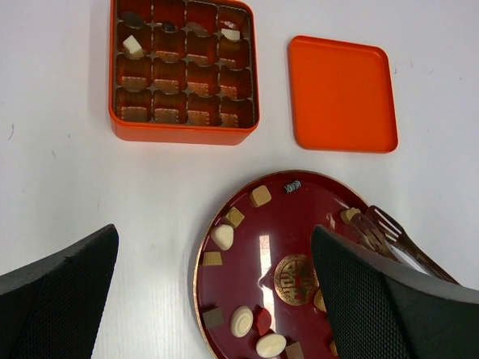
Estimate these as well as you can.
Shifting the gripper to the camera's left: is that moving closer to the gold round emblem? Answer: no
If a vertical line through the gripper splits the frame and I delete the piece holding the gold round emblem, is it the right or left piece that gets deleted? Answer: right
